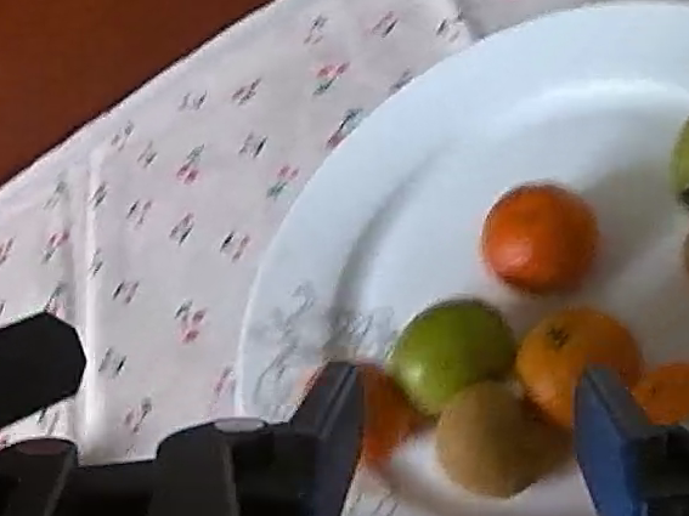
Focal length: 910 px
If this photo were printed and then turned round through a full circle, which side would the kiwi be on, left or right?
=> Right
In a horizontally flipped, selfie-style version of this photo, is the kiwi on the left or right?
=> Left
